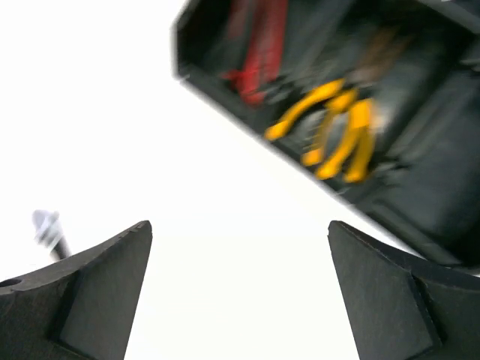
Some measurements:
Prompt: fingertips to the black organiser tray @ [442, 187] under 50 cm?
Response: Yep.

